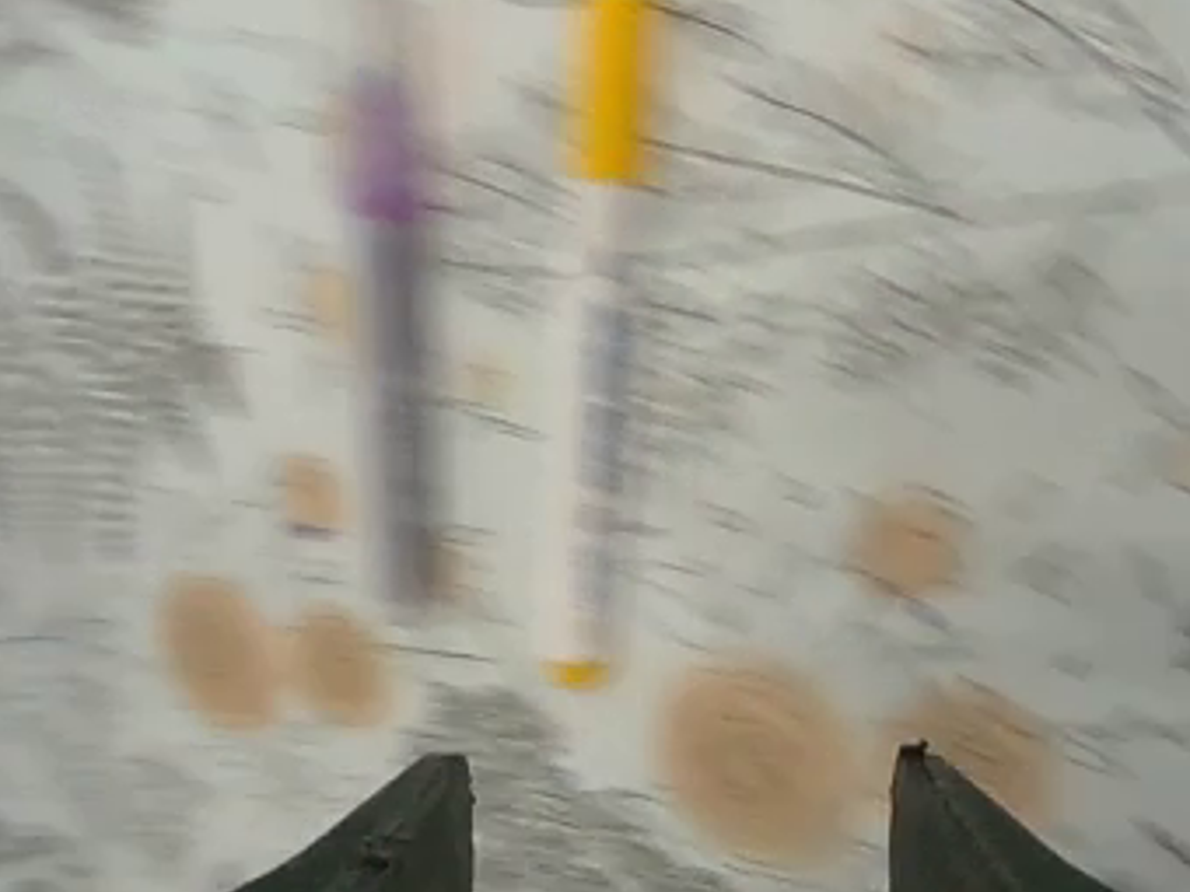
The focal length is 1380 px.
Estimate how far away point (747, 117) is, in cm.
21.9
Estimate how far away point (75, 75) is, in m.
0.300
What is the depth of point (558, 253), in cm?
24.6
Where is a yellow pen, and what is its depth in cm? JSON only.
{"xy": [579, 547], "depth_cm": 26.1}
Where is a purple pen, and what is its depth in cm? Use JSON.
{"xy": [386, 141], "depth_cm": 25.8}
